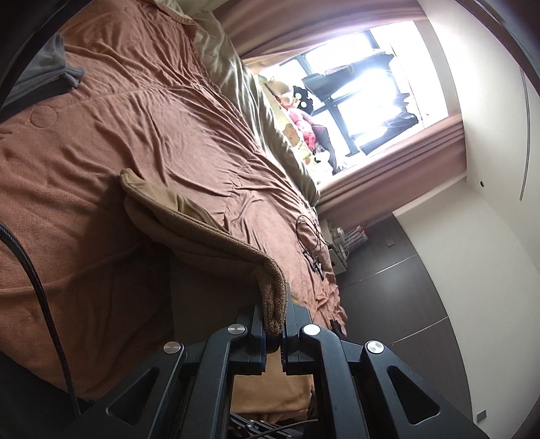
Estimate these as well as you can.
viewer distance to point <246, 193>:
63.7 centimeters
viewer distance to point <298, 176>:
128.2 centimeters
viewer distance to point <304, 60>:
152.4 centimeters
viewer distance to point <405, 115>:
167.8 centimeters
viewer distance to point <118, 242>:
20.5 centimeters
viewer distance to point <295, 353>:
7.0 centimeters
